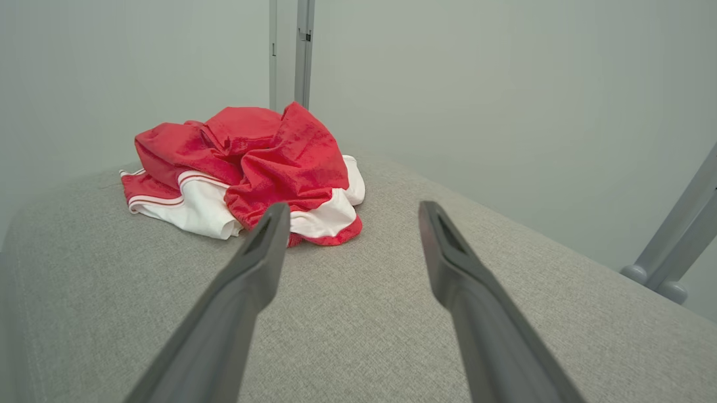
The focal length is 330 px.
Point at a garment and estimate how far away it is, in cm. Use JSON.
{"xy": [250, 159], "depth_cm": 34.3}
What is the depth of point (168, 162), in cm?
36.2
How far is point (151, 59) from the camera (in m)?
0.74
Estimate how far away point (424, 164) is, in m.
0.86
